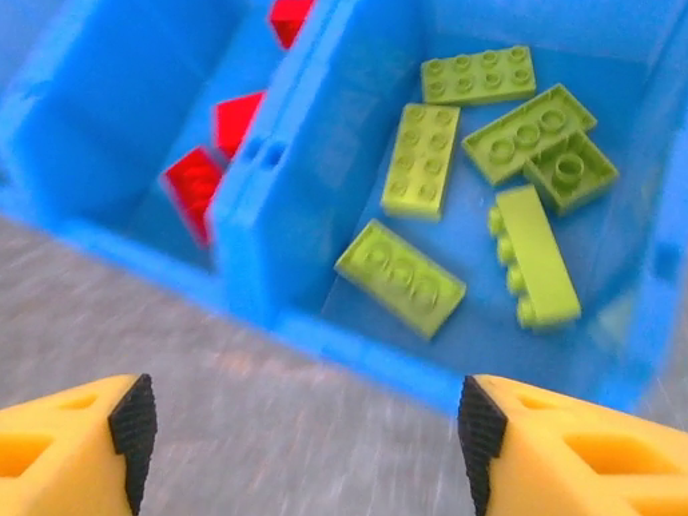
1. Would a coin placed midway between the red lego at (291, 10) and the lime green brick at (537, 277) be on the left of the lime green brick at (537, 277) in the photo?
yes
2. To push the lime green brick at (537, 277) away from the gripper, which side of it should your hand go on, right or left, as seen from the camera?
left
